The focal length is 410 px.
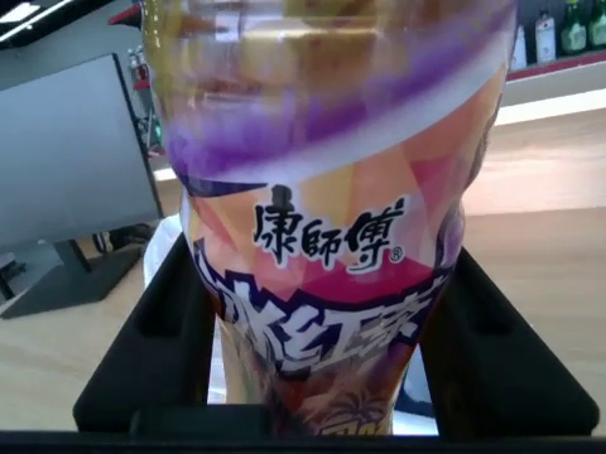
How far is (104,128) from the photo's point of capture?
68.8cm

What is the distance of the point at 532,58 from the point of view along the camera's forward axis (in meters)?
1.619

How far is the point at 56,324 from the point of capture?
68.9cm

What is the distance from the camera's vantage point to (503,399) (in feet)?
0.230

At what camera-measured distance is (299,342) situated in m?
0.081

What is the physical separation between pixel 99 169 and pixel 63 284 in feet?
0.908

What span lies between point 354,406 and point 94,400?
0.185 ft

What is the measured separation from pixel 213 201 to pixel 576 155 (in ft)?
1.897

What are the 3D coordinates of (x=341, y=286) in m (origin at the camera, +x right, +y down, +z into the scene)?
(0.007, 0.011, 0.073)

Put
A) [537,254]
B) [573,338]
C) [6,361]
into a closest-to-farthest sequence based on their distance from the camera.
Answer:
1. [573,338]
2. [537,254]
3. [6,361]

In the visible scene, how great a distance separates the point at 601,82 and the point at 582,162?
0.118m

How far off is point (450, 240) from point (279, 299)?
33mm

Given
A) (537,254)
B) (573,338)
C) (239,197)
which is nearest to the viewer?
(239,197)

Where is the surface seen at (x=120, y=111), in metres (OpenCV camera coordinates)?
(-0.309, -0.195, 0.675)

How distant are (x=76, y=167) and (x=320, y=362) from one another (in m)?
0.768

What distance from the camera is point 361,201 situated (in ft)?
0.214

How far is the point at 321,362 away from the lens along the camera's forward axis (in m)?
0.084

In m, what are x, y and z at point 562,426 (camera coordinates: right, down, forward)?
(0.041, 0.031, 0.067)

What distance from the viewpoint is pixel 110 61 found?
0.657 m

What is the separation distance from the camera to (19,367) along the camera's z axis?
0.593 metres

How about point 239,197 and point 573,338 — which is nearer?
point 239,197

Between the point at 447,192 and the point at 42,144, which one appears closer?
the point at 447,192

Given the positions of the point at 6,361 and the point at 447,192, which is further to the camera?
the point at 6,361
